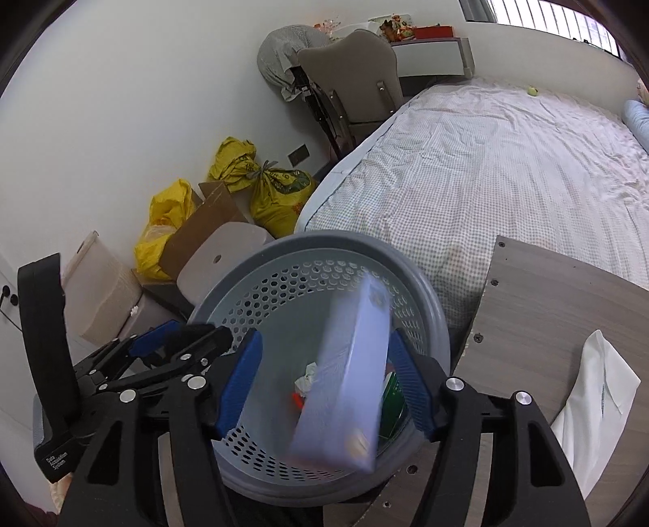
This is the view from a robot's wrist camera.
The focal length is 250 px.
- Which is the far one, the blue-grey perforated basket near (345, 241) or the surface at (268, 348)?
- The surface at (268, 348).
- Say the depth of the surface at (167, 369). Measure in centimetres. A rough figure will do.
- Roughly 11 centimetres from the viewpoint.
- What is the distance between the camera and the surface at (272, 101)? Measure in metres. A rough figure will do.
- 1.16 metres, roughly.
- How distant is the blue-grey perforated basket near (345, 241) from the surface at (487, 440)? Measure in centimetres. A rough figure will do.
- roughly 22 centimetres
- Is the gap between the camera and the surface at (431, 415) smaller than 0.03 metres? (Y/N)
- N
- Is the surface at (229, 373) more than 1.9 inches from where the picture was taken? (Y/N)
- Y
